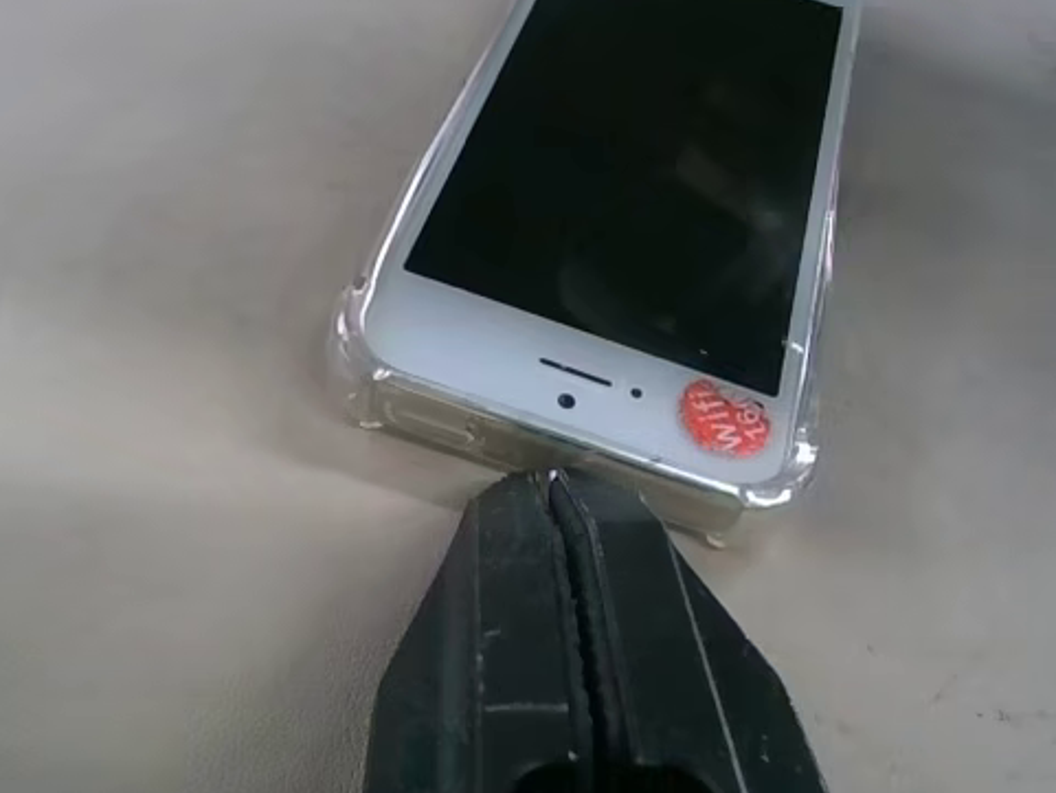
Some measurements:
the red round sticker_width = 1.1 centimetres.
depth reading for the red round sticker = 10.4 centimetres.
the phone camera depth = 11.3 centimetres.
